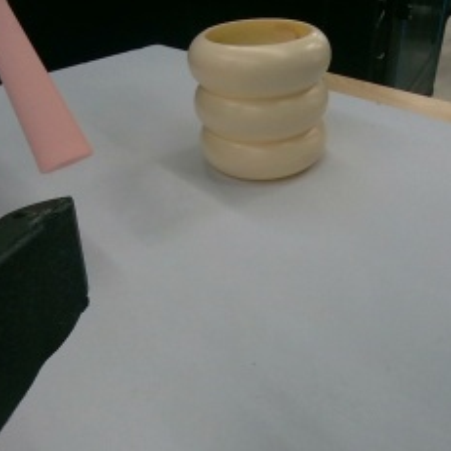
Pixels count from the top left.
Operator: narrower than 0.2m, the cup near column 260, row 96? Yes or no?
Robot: Yes.
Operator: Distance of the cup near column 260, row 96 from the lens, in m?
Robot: 0.284m from the camera.
